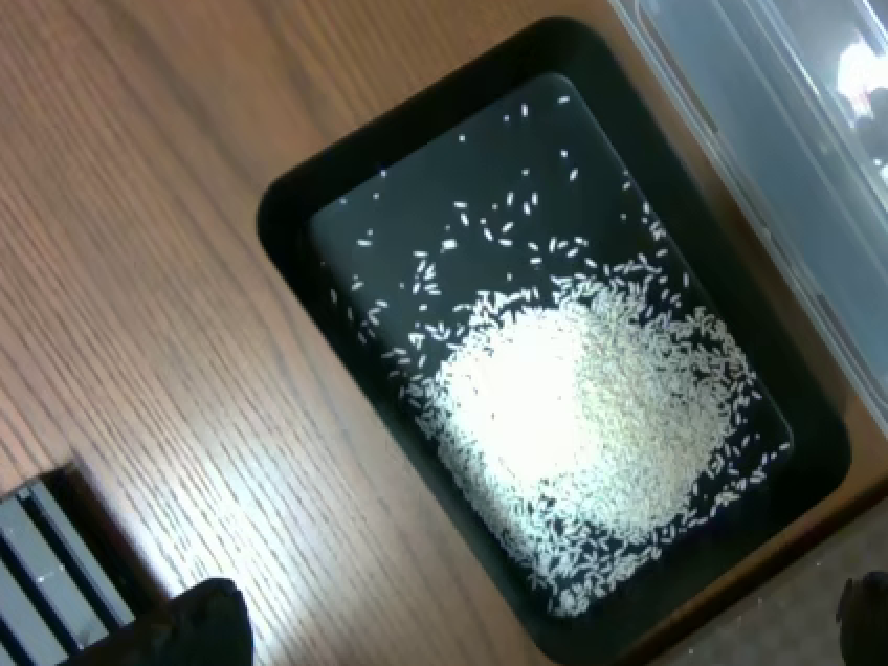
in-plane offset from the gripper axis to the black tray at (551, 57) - 0.2 inches to the right and 2.5 inches up
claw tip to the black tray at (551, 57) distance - 12.6 inches
